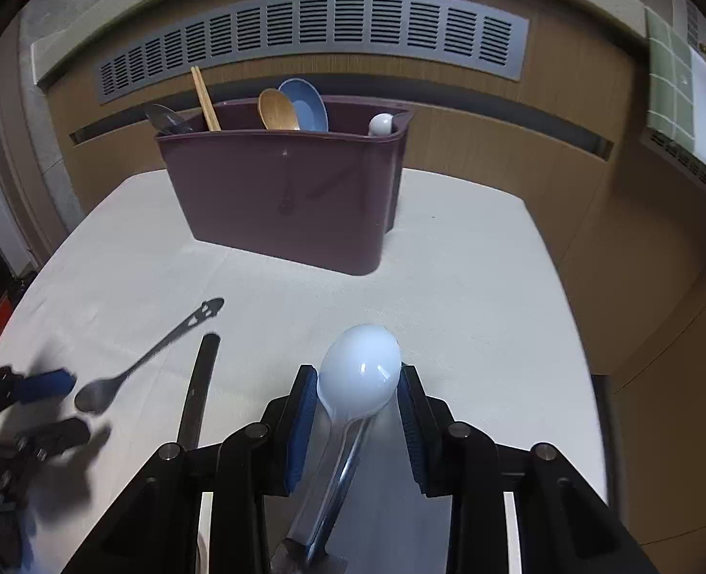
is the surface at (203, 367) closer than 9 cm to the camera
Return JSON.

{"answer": false}

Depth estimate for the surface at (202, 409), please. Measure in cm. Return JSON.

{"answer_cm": 14.0}

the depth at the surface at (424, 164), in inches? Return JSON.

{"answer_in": 12.6}

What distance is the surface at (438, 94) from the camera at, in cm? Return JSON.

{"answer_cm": 26.2}

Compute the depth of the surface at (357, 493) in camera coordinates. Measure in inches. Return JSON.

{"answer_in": 4.6}

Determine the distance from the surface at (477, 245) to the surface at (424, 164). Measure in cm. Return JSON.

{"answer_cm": 13.5}

